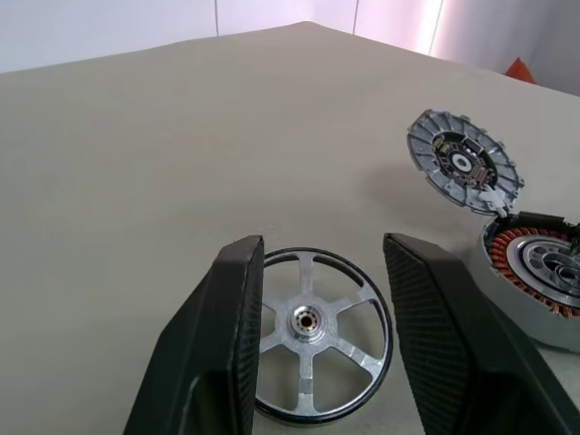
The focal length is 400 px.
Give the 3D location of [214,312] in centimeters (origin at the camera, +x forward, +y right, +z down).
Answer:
(6.9, -1.3, 1.7)

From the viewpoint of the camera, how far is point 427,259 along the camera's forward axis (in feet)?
0.266

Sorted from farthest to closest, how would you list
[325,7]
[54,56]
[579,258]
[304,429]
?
1. [325,7]
2. [54,56]
3. [579,258]
4. [304,429]

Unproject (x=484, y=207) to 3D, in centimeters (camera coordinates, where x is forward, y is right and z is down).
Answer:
(26.7, 13.0, -0.7)

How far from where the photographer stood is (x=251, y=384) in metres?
0.074

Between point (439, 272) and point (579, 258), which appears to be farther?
point (579, 258)

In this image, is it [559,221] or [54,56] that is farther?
[54,56]

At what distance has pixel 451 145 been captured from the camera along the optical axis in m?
0.294

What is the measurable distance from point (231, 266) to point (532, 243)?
24.1 cm

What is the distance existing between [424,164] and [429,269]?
20.5 cm

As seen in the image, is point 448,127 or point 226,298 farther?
point 448,127

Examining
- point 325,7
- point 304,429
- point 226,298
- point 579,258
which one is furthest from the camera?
point 325,7

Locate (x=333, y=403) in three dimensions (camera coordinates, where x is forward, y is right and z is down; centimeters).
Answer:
(18.3, 2.0, 8.5)

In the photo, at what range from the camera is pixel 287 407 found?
0.583 feet

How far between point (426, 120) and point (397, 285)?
22.9cm

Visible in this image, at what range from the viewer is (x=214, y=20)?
27.53 inches

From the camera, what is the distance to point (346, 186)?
0.332 meters

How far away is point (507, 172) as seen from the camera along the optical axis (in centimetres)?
29.3

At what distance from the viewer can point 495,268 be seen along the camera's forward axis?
0.234m

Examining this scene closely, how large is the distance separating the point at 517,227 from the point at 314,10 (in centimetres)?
72.8

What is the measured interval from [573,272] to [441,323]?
219 mm

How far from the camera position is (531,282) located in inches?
9.03

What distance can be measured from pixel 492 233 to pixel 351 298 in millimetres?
123
